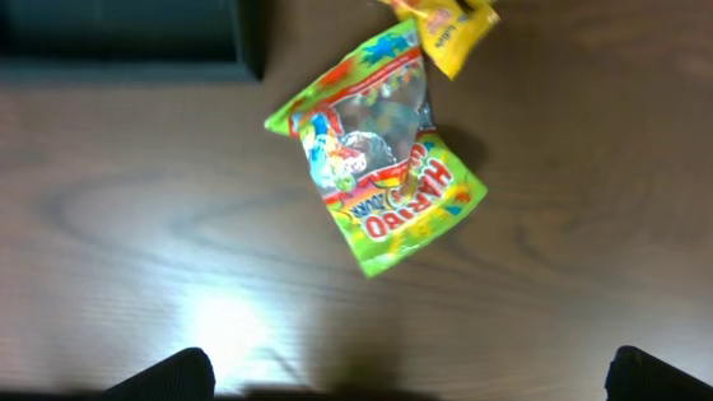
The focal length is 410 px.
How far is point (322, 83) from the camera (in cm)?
33.0
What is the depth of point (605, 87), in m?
0.403
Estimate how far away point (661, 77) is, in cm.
41.3
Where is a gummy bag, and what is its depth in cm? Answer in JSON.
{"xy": [400, 190], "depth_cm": 34.8}
